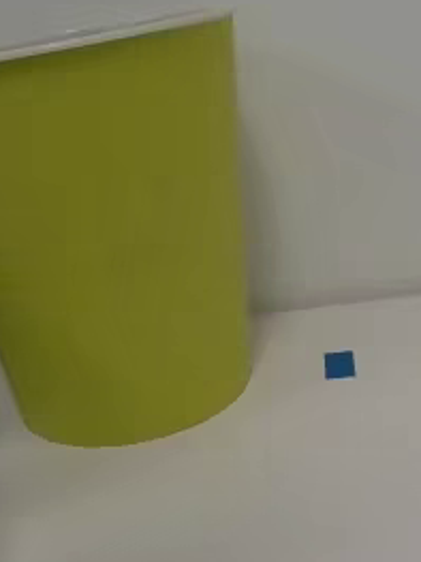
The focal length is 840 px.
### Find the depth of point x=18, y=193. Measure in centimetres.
42.9 centimetres

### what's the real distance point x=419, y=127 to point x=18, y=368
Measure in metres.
0.326 metres

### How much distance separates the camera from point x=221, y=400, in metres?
0.514 metres

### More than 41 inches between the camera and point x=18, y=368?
No

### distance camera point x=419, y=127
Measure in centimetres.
60.5 centimetres

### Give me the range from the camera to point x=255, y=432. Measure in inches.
19.2 inches

